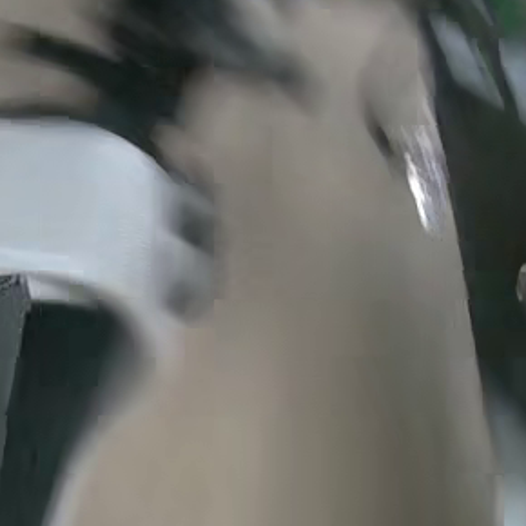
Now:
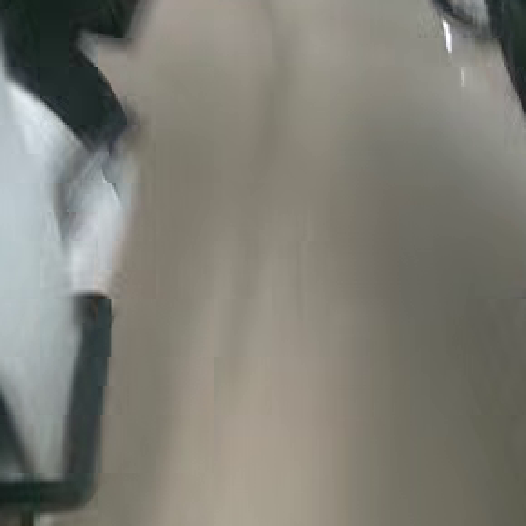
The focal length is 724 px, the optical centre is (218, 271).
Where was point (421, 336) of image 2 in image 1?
[344, 371]
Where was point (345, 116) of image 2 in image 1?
[313, 223]
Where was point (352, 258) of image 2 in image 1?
[305, 316]
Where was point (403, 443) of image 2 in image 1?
[322, 432]
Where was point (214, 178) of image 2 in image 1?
[219, 252]
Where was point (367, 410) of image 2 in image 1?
[302, 409]
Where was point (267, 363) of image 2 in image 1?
[241, 371]
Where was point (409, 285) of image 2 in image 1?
[341, 339]
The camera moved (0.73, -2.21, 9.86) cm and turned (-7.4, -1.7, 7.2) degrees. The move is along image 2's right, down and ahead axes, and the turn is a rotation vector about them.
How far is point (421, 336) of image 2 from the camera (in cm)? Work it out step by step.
In image 1: (344, 371)
Lens distortion: small
Without the rotation = (344, 371) rotated by (7.4, 1.7, -7.2) degrees = (371, 260)
Disparity in y = 260 - 336 = -76 px
Pixels from centre = 260 - 271 = -11 px
Depth = (focal length * move down - pixels from centre * move ahead) / disparity = (724 * (-2.21) - (-11) * 9.86) / (-76) = (-1600.04 - (-108.46)) / (-76) = -1491.58 / (-76) = 19.6 cm
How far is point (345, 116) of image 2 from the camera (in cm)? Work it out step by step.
In image 1: (313, 223)
Lens distortion: small
Without the rotation = (313, 223) rotated by (7.4, 1.7, -7.2) degrees = (324, 114)
Disparity in x = 324 - 345 = -21 px
Pixels from centre = 324 - 218 = 106 px
Depth = (focal length * move right - pixels from centre * move ahead) / disparity = (724 * 0.73 - 106 * 9.86) / (-21) = (528.52 - 1045.16) / (-21) = -516.64 / (-21) = 24.6 cm
